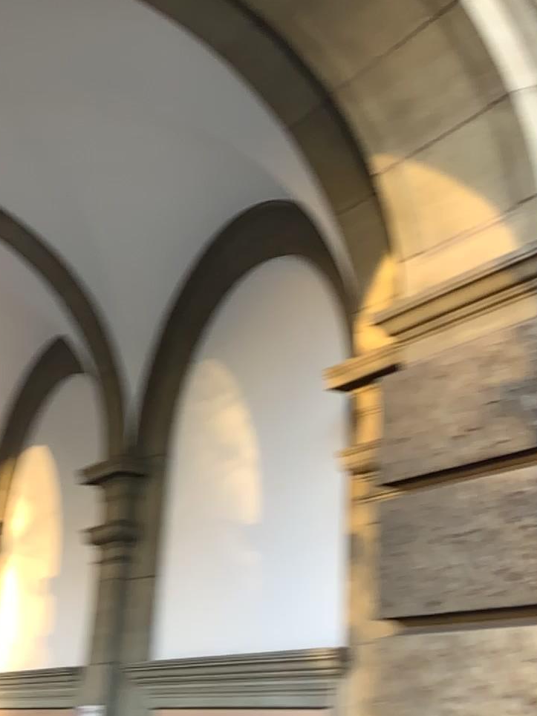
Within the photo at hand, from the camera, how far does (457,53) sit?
14.7 feet

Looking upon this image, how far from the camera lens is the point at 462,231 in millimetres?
4630

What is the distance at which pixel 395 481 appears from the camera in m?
4.64

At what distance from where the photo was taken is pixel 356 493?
15.9 ft

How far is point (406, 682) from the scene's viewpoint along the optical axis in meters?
4.34

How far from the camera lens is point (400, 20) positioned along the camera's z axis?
4.58 m

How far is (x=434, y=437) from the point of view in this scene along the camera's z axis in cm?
448

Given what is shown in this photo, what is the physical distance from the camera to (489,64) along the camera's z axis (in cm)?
438
